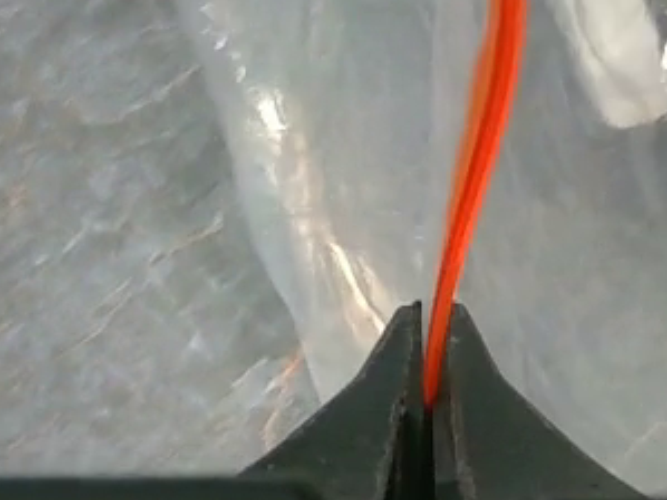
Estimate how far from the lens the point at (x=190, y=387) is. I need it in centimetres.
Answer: 37.8 cm
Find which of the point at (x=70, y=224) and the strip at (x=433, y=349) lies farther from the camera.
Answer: The point at (x=70, y=224)
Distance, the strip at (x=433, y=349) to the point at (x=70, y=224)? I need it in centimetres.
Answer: 27.0 cm
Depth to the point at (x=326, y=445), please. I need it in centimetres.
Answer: 8.9 cm
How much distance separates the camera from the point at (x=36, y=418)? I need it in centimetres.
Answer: 38.6 cm
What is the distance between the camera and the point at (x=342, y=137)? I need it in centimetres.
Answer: 34.7 cm
